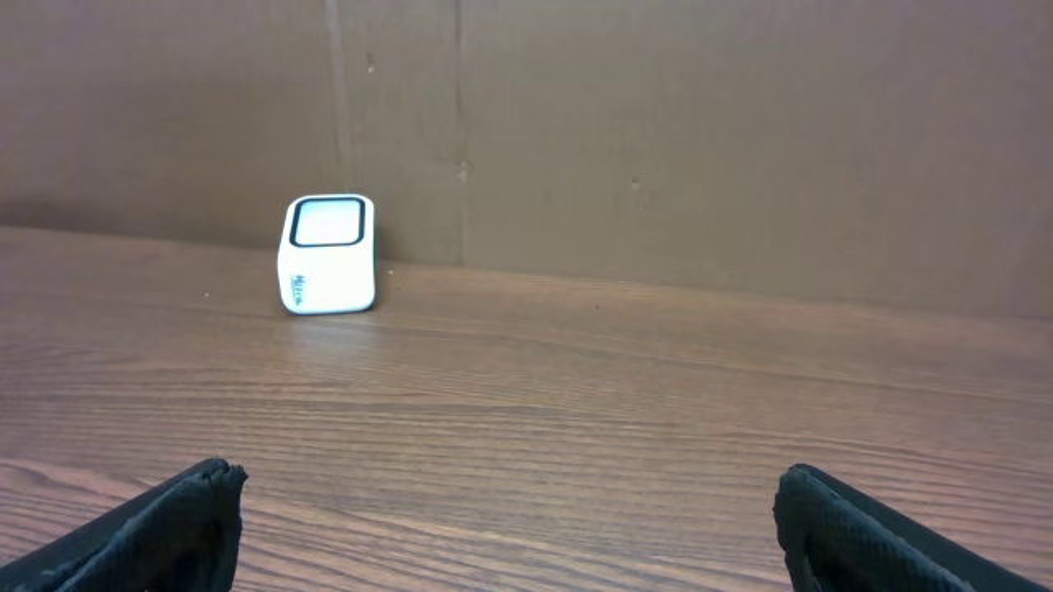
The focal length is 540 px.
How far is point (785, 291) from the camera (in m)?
0.60
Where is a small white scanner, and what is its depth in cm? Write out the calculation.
Position in the image: (326, 282)
Edge pixels: (278, 254), (372, 254)
Span in pixels = 372 - 278 = 94 px
True span ≈ 8.8 cm
Distance = focal length · true span / span in pixels = 540 · 8.8 / 94 = 50.6 cm
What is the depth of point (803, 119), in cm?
52.5
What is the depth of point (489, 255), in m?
0.65
